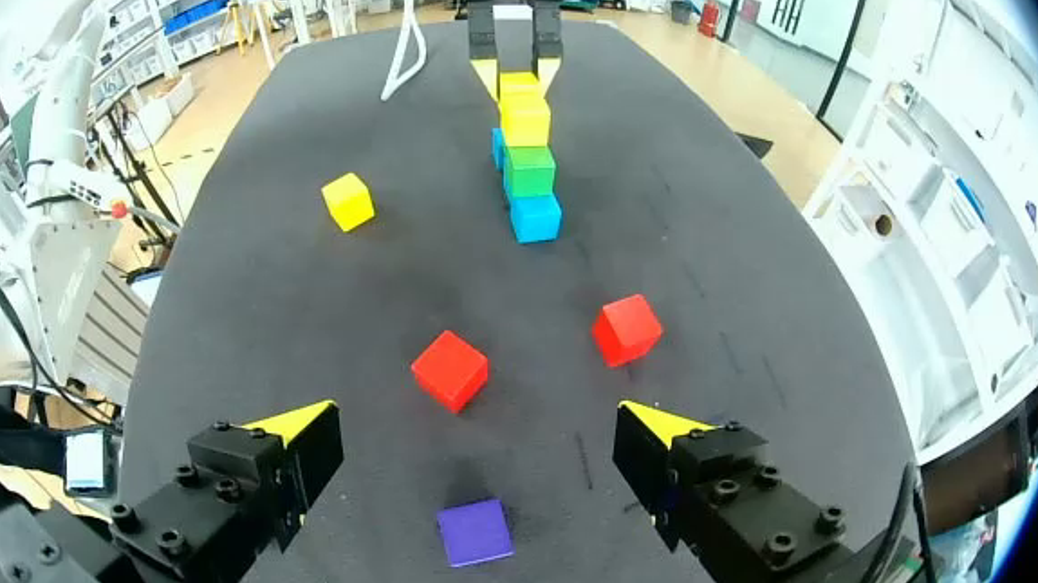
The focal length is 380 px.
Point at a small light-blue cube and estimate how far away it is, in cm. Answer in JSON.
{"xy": [538, 215], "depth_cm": 27.1}
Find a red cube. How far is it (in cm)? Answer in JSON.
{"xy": [450, 369], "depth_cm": 19.8}
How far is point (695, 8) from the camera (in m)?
3.299
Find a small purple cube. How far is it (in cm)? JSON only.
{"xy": [473, 529], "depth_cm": 14.7}
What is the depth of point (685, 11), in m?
3.290
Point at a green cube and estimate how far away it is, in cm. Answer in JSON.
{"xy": [529, 168], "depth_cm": 25.6}
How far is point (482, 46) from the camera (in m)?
0.258
